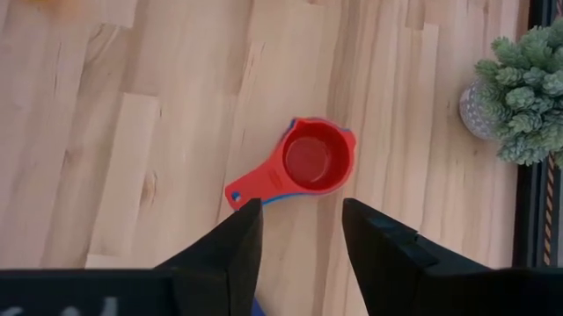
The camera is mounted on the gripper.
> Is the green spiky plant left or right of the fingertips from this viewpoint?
right
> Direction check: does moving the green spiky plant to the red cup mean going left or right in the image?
left
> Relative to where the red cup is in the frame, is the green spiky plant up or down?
up
